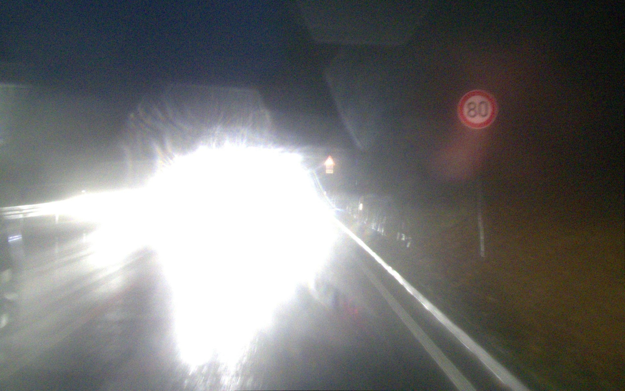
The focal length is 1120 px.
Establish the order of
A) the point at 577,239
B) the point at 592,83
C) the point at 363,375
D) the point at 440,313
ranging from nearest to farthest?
the point at 363,375, the point at 440,313, the point at 577,239, the point at 592,83

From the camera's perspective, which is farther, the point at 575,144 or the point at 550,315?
the point at 575,144

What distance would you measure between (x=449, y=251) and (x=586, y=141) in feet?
11.3

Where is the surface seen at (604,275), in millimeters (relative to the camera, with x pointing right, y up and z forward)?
(3163, -894, 11984)

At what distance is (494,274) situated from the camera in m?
15.6

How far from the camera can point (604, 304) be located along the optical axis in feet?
35.1

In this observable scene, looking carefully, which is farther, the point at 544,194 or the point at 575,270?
the point at 544,194

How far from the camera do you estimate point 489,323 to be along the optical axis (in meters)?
11.4

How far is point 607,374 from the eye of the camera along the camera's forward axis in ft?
27.0

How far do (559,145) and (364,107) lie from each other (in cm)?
598

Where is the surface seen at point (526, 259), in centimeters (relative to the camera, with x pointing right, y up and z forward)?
(307, -95, 1587)

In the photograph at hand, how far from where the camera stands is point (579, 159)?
20639 mm

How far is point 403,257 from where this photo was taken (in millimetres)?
19989

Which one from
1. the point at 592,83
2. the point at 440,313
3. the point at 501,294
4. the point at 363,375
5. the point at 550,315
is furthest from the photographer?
the point at 592,83

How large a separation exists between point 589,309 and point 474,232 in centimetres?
953

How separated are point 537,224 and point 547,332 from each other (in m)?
7.50

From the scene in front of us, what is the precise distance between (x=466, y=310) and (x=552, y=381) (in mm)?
4575

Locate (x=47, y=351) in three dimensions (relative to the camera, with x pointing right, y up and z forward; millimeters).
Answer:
(-2273, -1374, 9644)

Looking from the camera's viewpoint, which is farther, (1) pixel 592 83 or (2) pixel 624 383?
(1) pixel 592 83

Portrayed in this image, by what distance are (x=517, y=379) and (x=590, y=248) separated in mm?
6081

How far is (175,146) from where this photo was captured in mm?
67331

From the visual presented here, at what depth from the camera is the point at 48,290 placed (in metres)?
11.2

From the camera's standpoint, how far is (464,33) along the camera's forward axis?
1706 centimetres
